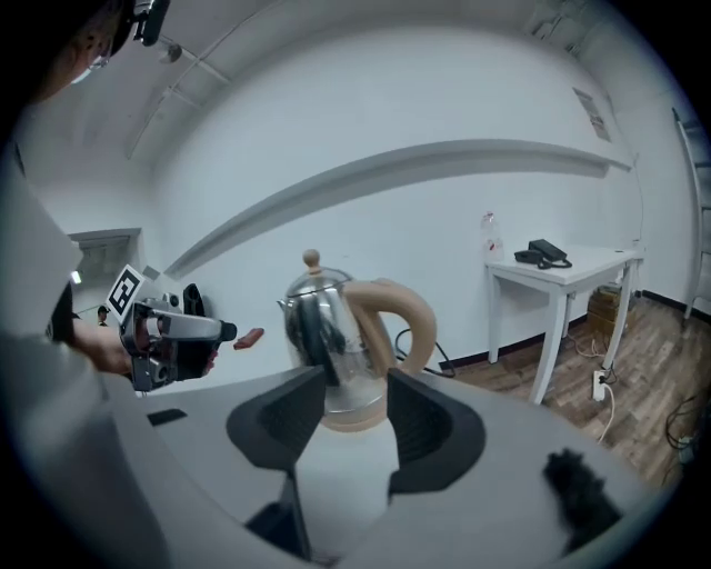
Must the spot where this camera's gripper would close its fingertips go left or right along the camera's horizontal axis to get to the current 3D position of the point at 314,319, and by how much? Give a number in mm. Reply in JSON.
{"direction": "left", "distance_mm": 38}

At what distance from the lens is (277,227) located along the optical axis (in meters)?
1.07

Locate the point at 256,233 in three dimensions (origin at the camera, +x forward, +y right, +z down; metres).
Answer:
(1.105, -0.746, -0.375)

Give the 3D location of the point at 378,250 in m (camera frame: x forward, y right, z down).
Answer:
(1.002, 0.128, -0.207)

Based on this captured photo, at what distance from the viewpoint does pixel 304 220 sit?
1026 mm

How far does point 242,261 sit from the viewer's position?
3.864ft

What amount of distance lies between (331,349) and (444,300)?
3.351ft

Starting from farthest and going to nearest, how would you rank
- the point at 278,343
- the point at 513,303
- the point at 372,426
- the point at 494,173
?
the point at 513,303 → the point at 494,173 → the point at 278,343 → the point at 372,426

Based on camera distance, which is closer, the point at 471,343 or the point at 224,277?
the point at 471,343

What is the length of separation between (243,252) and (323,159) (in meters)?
0.91

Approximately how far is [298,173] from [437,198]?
81.9cm

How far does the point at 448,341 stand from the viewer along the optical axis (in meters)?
1.06

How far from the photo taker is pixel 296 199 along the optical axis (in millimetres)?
999

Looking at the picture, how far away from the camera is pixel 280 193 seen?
0.90 meters

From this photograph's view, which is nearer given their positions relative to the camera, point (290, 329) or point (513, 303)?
point (290, 329)

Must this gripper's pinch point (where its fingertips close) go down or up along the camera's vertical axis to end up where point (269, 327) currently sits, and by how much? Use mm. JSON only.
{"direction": "down", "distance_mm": 147}

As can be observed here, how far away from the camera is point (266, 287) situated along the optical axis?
1.19 meters

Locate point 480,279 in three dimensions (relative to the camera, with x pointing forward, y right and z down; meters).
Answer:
(0.934, 0.787, -0.033)

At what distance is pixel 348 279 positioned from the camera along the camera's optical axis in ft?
0.66

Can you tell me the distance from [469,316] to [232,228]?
6.148 ft

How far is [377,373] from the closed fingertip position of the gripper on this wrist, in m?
0.11

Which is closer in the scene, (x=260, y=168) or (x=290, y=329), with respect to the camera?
(x=290, y=329)

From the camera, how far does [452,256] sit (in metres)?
0.94

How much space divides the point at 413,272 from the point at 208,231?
1.57 metres

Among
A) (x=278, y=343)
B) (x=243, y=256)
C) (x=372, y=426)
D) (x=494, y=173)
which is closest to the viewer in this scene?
(x=372, y=426)

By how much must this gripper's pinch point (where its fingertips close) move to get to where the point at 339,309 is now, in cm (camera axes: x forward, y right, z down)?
(7.1, -1.2, -2.6)

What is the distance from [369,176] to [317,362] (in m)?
1.04
